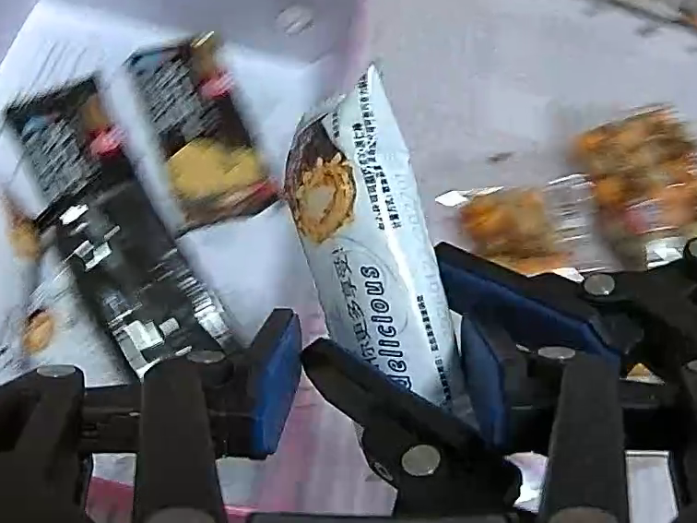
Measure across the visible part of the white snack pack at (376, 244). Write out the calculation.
Real span ≈ 2.8 cm
Edges: (309, 266), (426, 229)
Apparent span = √((426 − 309)² + (266 − 229)²) = 123 px
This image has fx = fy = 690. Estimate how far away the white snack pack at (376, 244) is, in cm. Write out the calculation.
Depth = focal length × real span ÷ apparent span = 690 × 2.8 ÷ 123 = 15.7 cm
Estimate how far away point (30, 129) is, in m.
0.339
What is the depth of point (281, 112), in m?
0.410
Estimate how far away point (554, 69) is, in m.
0.505
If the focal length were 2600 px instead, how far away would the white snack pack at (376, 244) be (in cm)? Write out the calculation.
Depth = focal length × real span ÷ apparent span = 2600 × 2.8 ÷ 123 = 59.2 cm
